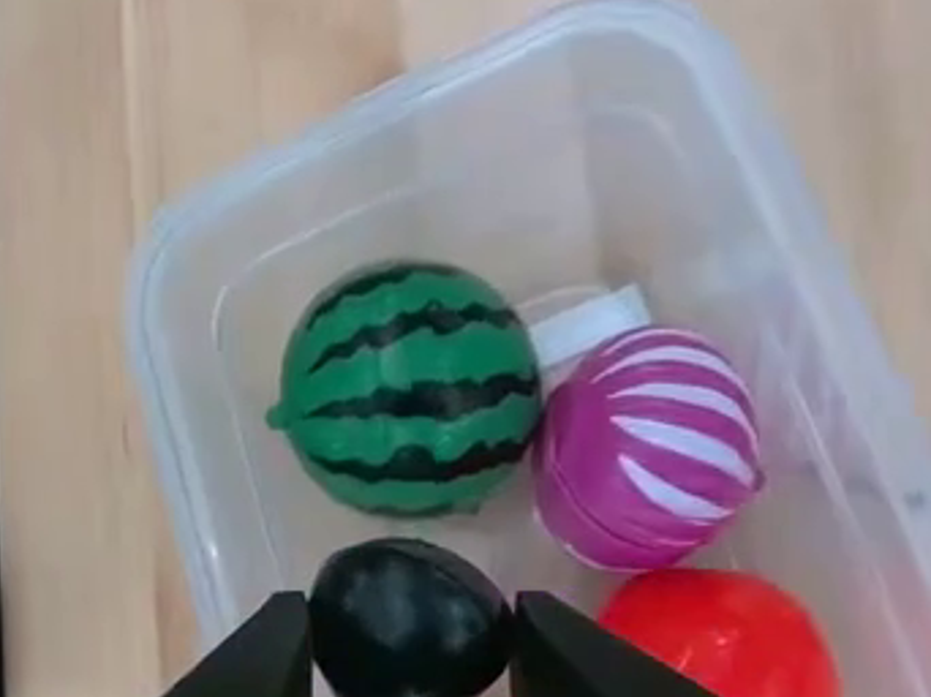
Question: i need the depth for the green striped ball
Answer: It's about 18.4 cm away.

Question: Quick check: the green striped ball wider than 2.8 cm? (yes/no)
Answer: yes

